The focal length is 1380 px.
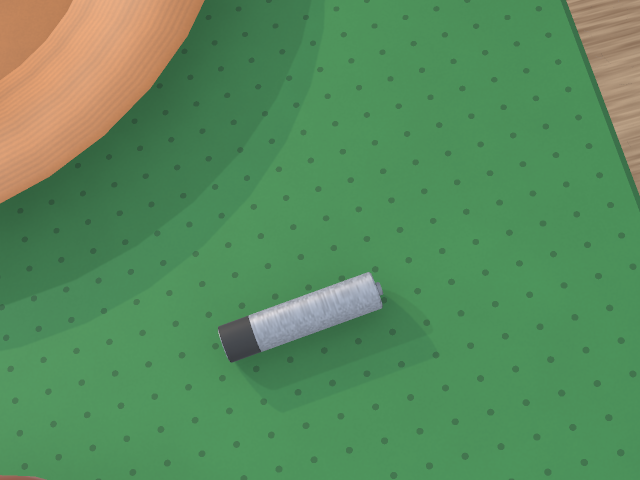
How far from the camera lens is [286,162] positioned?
0.400 m

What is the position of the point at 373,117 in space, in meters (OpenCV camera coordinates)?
(0.016, -0.036, 0.402)

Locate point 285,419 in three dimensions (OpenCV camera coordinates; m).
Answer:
(-0.009, 0.048, 0.368)

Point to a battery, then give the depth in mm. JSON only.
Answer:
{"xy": [300, 317], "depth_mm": 369}

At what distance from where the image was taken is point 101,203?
0.403 metres

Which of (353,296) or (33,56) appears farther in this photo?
(33,56)

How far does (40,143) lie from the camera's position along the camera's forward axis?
39.6cm

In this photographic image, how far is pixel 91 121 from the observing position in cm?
39.4

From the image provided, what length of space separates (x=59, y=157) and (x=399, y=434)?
0.123 meters

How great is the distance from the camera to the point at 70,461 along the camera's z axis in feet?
1.221

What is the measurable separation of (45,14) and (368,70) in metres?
0.103

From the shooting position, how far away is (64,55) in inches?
16.36

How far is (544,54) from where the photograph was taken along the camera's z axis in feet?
1.320

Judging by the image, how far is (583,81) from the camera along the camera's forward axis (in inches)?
15.62

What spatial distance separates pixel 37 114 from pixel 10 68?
0.087 feet

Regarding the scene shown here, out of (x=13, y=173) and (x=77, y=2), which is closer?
(x=13, y=173)

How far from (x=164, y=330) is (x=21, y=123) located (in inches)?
3.00
